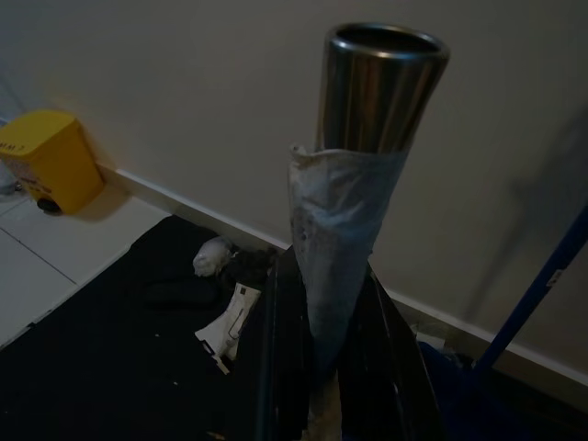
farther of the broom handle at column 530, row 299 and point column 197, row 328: Point column 197, row 328.
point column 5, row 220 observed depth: 102 centimetres.
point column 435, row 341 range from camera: 75 centimetres.
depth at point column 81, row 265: 91 centimetres.
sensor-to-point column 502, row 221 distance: 54 centimetres.
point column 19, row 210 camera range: 105 centimetres.
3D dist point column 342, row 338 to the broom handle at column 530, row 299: 46 centimetres.
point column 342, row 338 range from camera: 7 centimetres.
